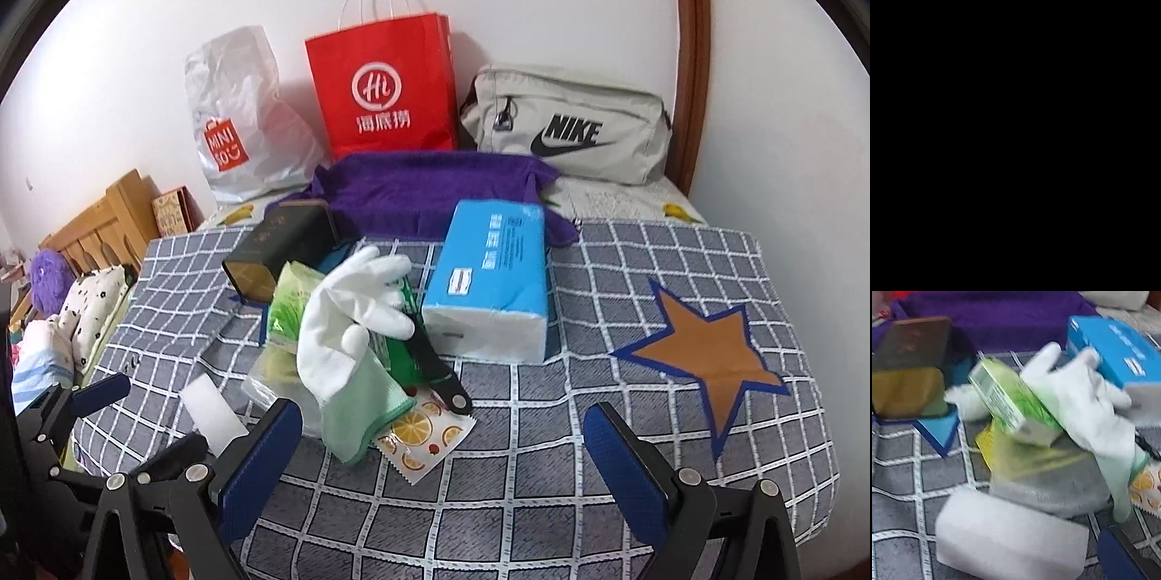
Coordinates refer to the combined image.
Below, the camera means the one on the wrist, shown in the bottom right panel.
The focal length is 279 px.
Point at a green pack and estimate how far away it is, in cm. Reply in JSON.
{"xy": [1009, 401], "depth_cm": 19.2}
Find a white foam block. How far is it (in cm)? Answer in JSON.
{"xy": [1014, 542], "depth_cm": 13.4}
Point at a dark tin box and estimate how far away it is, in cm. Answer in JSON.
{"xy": [910, 370], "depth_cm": 23.5}
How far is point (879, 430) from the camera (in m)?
0.268
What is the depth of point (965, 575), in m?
0.168
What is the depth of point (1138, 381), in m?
0.222
